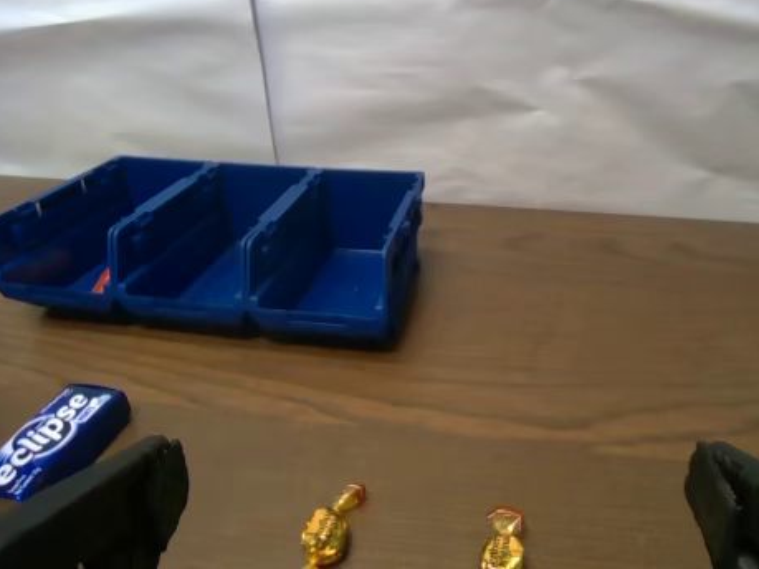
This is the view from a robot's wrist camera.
[request] Is the TCP nearer the blue pack near [60, 442] or the gold-wrapped candy near [324, 535]?
[reply] The gold-wrapped candy
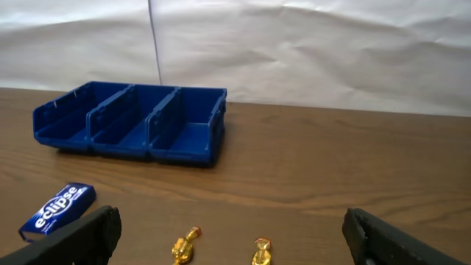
[request] Is the TCP nearer the blue pack near [64, 208] or the gold-wrapped candy near [182, 250]?
[reply] The gold-wrapped candy
